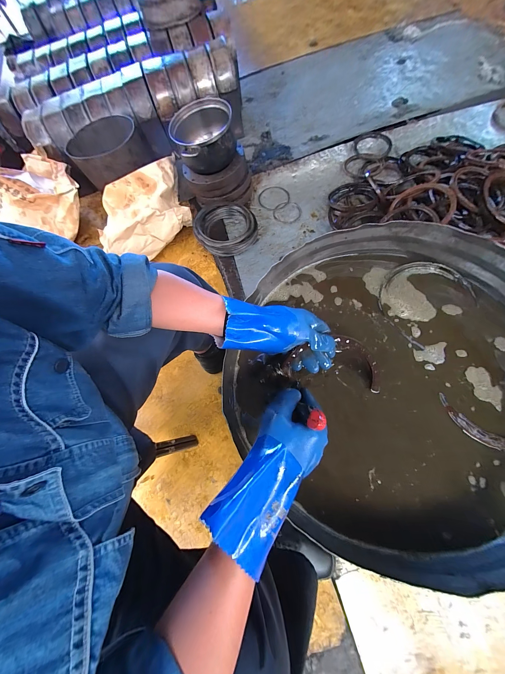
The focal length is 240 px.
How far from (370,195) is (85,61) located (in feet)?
4.84

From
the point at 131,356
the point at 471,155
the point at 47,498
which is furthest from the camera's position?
the point at 471,155

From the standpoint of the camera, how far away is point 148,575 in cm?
31.2

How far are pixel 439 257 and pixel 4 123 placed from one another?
6.289 ft

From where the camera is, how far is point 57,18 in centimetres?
150.0

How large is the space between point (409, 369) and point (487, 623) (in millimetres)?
621

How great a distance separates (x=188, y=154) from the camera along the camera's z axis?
29.94 inches

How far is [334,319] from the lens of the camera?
1.605 ft

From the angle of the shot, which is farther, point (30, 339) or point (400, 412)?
point (400, 412)

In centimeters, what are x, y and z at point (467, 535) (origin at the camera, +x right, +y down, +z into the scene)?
(32.2, 29.7, 35.4)

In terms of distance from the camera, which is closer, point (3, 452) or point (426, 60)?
point (3, 452)

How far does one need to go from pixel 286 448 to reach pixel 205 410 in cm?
51.9

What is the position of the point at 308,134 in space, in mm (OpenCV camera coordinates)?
(266, -965, 1128)

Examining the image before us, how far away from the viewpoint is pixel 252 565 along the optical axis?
238mm

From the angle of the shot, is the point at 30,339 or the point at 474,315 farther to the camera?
the point at 474,315

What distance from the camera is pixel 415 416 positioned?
1.363 feet

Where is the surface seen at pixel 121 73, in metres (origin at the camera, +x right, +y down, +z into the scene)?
(-0.549, -1.102, 0.992)

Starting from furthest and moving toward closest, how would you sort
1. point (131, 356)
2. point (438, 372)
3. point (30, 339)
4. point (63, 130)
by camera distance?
point (63, 130), point (438, 372), point (131, 356), point (30, 339)

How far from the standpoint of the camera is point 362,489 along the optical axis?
1.269 ft

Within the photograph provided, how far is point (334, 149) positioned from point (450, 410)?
42.97 inches

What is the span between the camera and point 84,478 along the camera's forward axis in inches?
7.88

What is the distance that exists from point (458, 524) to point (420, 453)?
0.10 m

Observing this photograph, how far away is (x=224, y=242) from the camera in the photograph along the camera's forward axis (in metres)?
0.82
